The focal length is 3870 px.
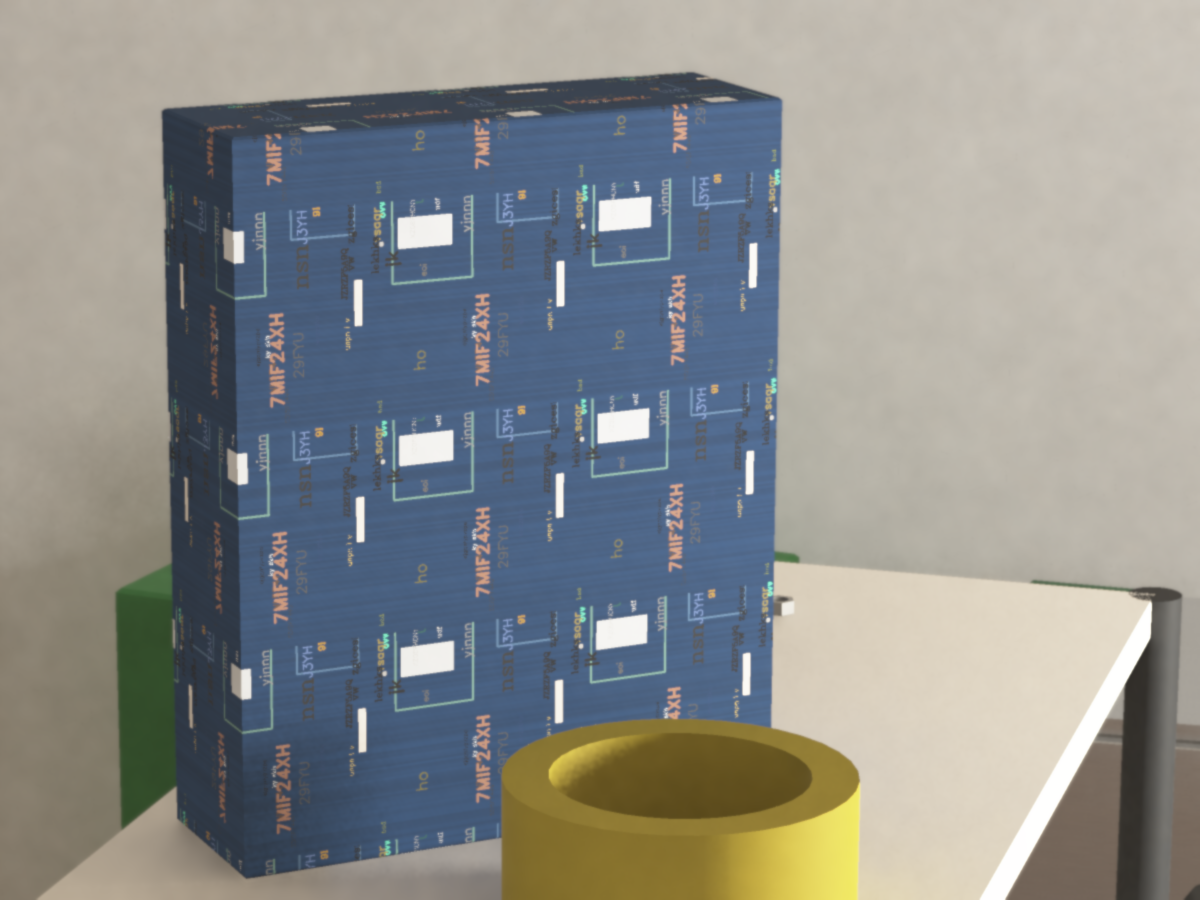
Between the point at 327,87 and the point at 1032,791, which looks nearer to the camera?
the point at 1032,791

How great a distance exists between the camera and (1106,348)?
12.240 ft

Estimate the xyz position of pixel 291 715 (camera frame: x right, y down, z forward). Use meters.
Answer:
(-0.092, 0.079, 1.159)

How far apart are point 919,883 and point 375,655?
178 millimetres

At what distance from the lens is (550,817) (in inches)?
42.50

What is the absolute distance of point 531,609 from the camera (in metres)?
1.188

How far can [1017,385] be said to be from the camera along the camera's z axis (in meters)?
3.759

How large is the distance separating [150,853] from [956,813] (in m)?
0.254

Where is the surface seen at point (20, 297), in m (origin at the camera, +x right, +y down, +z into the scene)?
(-0.595, -0.157, 3.974)

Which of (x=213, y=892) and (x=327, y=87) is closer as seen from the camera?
(x=213, y=892)

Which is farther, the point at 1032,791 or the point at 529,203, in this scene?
the point at 1032,791

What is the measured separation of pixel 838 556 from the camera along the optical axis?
384.2 cm

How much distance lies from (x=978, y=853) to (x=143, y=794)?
2482 millimetres

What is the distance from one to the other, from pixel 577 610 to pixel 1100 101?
2555 mm

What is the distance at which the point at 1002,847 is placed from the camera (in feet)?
3.925

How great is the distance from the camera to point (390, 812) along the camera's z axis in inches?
46.52

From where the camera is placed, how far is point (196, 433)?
1162mm
